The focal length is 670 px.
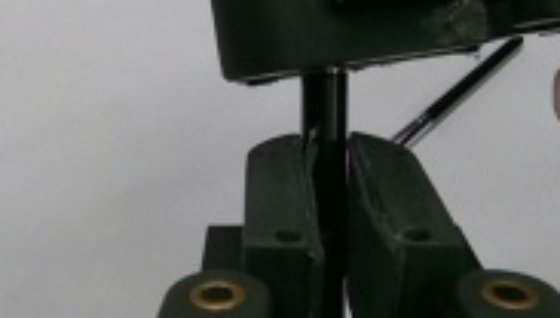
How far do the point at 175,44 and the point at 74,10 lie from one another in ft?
0.203

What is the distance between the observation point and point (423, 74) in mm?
344

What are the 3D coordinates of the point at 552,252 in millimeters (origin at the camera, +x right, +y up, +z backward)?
(108, -37, -267)

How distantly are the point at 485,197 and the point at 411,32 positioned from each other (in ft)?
0.669

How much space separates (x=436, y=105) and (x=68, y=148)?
0.171 m

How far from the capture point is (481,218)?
276mm

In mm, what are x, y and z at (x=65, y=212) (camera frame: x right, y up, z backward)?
(-83, -21, -256)

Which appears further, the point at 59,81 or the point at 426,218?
the point at 59,81

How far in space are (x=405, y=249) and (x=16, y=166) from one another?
0.747 feet

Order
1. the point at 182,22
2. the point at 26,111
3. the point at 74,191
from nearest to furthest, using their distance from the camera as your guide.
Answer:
1. the point at 74,191
2. the point at 26,111
3. the point at 182,22

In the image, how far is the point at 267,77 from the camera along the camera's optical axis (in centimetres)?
9.2

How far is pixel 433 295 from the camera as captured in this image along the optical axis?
7.8cm

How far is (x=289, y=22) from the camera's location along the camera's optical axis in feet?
0.258

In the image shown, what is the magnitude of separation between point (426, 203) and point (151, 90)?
24.3 cm

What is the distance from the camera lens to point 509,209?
0.282 metres

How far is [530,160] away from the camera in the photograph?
30.5cm

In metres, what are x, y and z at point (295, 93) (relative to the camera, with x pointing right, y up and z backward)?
(0.007, 0.032, -0.322)

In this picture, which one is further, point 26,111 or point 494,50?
point 494,50

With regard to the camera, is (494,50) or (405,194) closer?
(405,194)

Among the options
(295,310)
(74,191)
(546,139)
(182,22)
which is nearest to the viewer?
(295,310)

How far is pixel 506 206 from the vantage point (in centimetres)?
28.2

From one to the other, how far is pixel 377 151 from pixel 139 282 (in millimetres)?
161

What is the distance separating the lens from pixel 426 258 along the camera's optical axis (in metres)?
0.077
